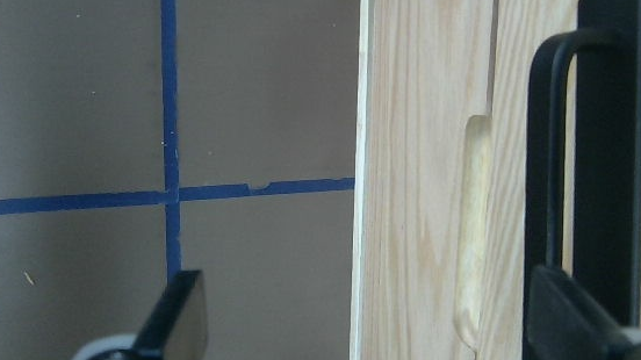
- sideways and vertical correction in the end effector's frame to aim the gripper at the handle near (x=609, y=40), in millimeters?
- Move 85 millimeters right and 71 millimeters up.
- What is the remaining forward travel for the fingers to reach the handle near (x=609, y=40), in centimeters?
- 4.7 centimeters from the fingertips.
